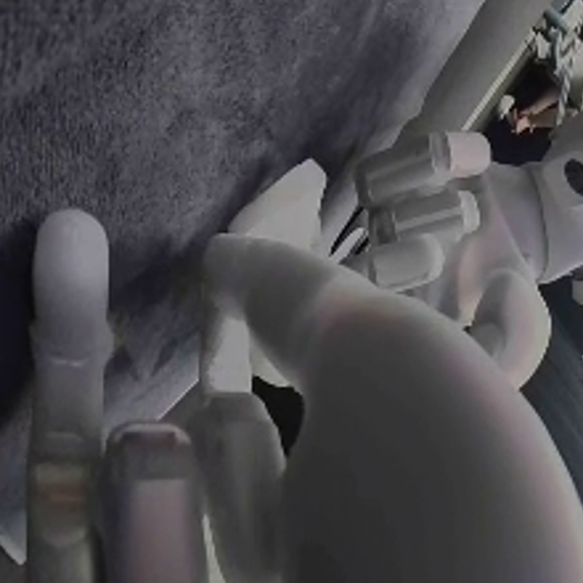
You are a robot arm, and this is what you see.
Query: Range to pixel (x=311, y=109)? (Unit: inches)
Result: It's roughly 5.9 in from the lens.
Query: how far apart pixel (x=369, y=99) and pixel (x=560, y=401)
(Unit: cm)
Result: It comes to 215.0 cm.
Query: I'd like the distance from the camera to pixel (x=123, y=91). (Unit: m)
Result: Roughly 0.071 m.
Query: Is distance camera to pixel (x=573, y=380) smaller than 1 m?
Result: no
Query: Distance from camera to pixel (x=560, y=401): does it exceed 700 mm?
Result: yes
